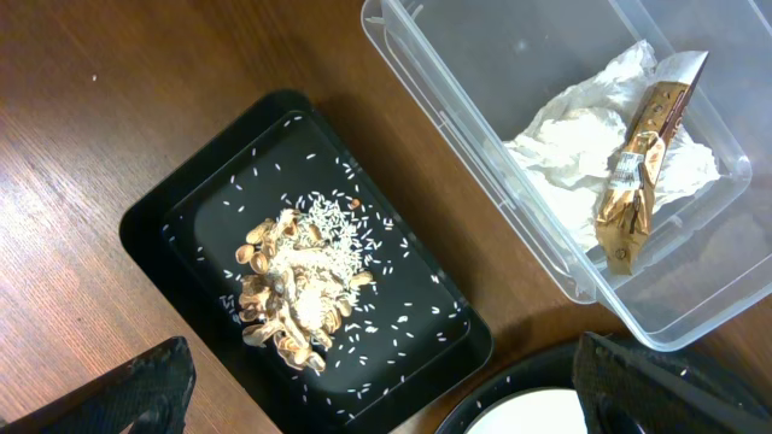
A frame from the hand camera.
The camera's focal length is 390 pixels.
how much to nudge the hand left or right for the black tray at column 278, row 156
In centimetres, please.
Close to 9.2 centimetres left.
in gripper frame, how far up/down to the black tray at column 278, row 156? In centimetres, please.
Shift 2.7 centimetres down.
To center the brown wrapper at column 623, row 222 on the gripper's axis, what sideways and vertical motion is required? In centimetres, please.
Move 18.3 centimetres right and 6.4 centimetres down.
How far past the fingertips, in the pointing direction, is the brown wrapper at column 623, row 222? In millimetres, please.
Around 199 millimetres to go.
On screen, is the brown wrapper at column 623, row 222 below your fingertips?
No.
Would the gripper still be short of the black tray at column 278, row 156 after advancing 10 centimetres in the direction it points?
yes
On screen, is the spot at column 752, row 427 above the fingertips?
No.
